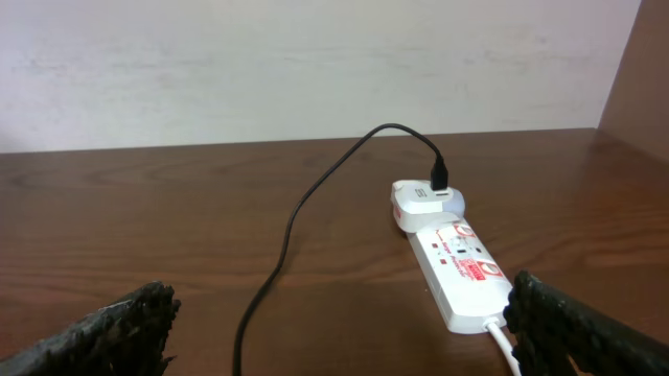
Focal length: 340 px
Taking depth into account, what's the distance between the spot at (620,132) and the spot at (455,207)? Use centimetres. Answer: 47 cm
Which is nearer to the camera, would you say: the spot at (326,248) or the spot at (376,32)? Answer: the spot at (326,248)
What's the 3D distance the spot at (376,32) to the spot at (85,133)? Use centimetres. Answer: 52 cm
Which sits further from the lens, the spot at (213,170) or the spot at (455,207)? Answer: the spot at (213,170)
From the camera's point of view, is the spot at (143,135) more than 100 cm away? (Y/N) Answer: N
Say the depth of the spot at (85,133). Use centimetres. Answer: 58 cm
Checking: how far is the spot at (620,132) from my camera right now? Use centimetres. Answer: 59 cm
